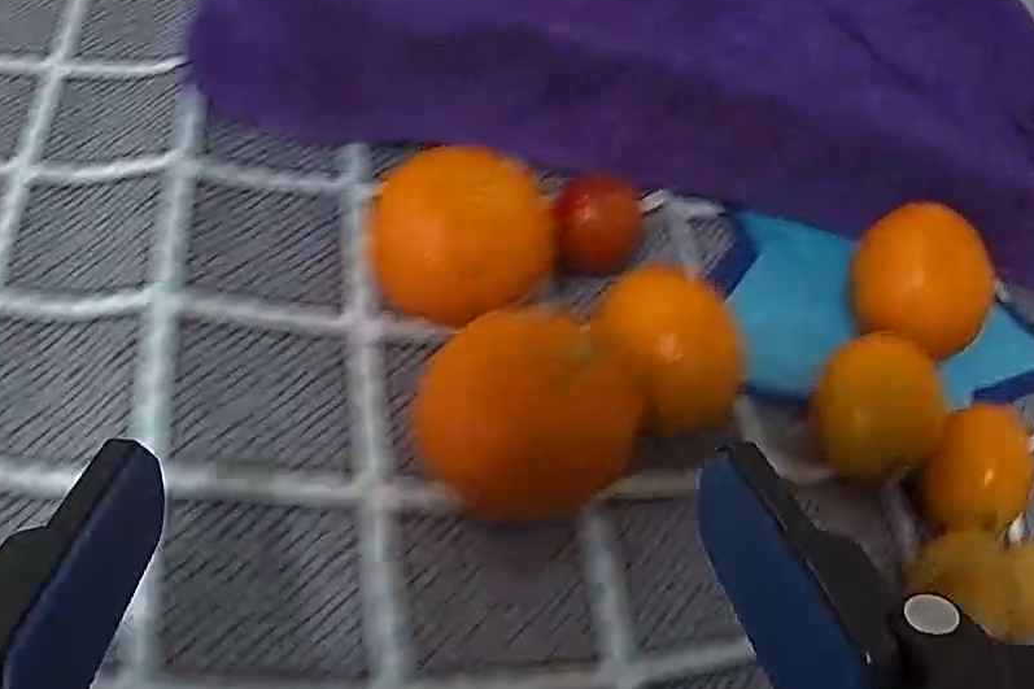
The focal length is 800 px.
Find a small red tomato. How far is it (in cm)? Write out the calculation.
Location: (598, 223)
Edges: (599, 178), (599, 277)
Apparent span = 277 - 178 = 99 px
True span ≈ 2.3 cm
Distance from the camera = focal length · true span / apparent span = 800 · 2.3 / 99 = 18.6 cm
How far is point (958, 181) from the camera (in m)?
0.20
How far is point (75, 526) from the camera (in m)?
0.08
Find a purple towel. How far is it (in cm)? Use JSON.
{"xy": [641, 13], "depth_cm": 26.4}
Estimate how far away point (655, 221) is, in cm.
20.3
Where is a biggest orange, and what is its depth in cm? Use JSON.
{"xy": [527, 415], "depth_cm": 13.2}
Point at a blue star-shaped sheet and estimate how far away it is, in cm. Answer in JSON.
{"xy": [797, 305], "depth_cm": 19.5}
